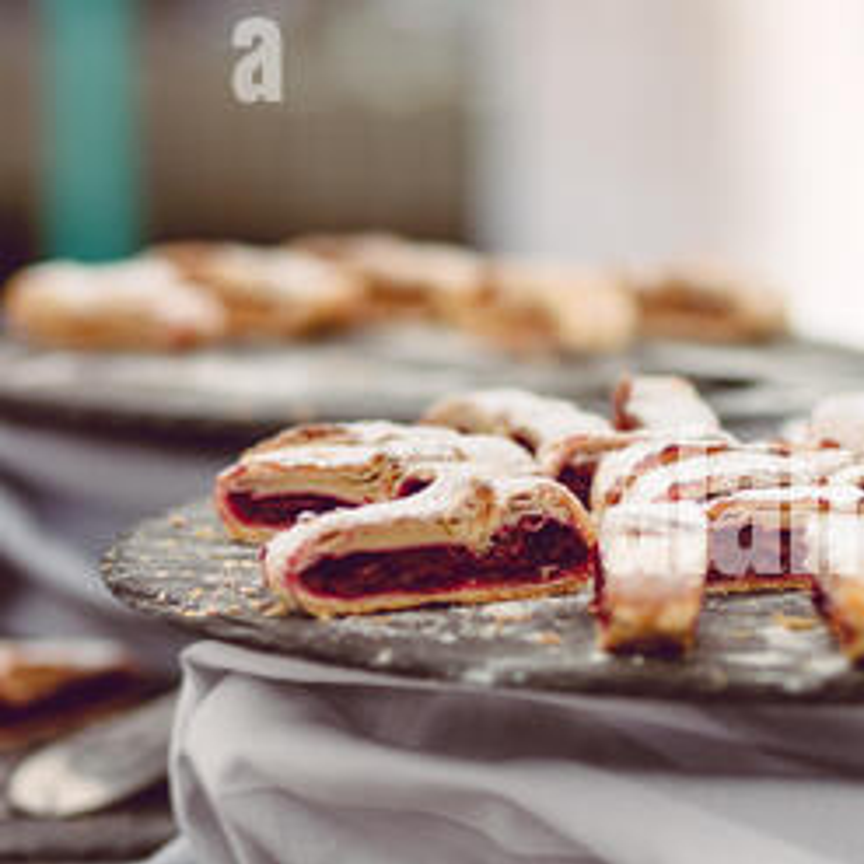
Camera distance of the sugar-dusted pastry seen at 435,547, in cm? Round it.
The sugar-dusted pastry seen at 435,547 sits about 79 cm away.
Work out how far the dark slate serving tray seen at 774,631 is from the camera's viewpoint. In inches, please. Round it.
It's 30 in away.
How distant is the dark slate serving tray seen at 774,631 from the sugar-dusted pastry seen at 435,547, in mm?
Just about 102 mm.
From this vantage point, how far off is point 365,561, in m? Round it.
It's about 0.77 m away.
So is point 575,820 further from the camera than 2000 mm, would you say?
no
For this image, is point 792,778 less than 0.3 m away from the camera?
no
